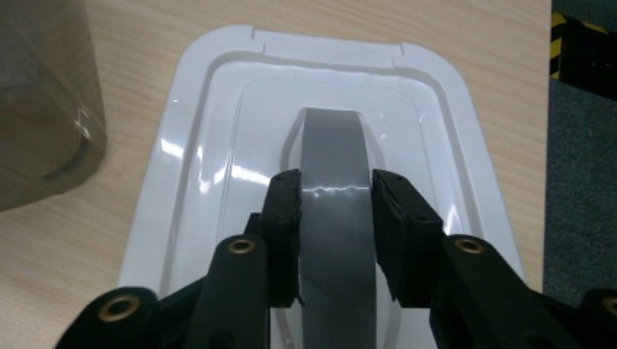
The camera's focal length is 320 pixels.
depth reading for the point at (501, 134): 21 cm
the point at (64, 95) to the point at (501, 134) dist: 26 cm
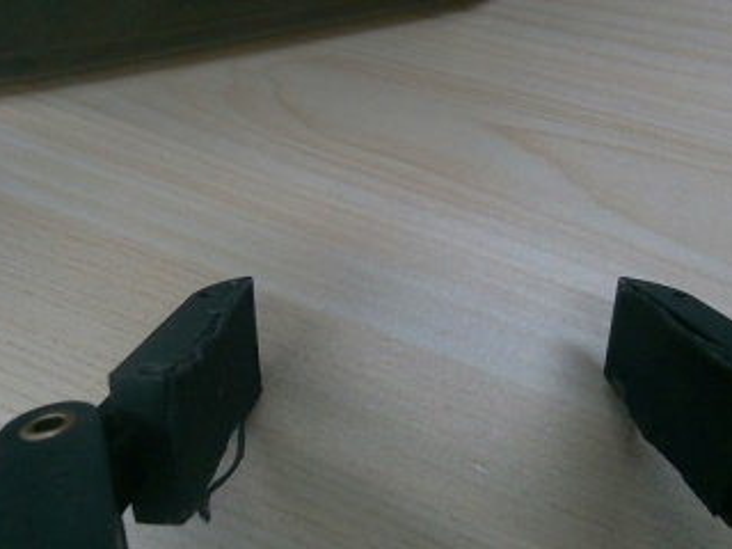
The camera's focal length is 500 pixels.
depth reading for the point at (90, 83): 16 cm
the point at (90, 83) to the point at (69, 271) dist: 7 cm
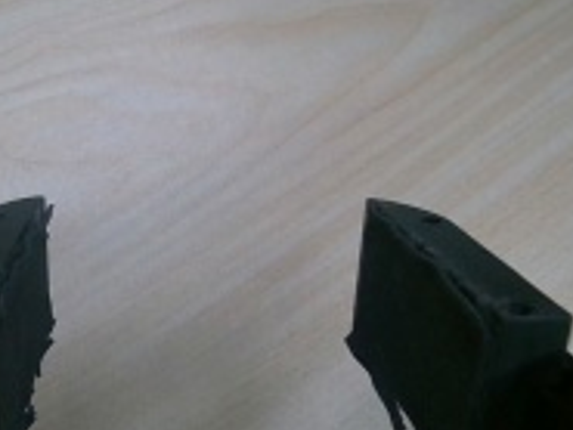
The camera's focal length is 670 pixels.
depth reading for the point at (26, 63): 14 cm
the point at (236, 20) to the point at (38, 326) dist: 10 cm
